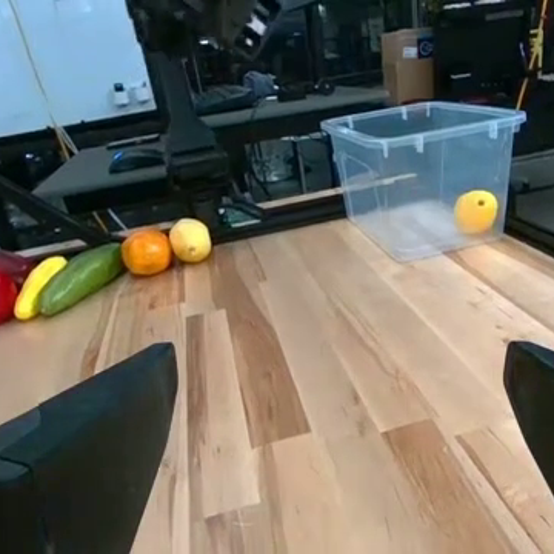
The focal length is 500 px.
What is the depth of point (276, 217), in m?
0.788
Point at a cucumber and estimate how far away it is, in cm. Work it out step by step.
Location: (94, 268)
Endpoints: (38, 303), (120, 252)
Size in the image = √((120 − 38)² + (303 − 252)²) = 97 px
Physical size ≈ 12.4 cm
Depth = focal length × physical size / size in the image = 500 × 12.4 / 97 = 63.9 cm
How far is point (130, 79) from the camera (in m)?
2.944
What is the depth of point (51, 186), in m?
1.044
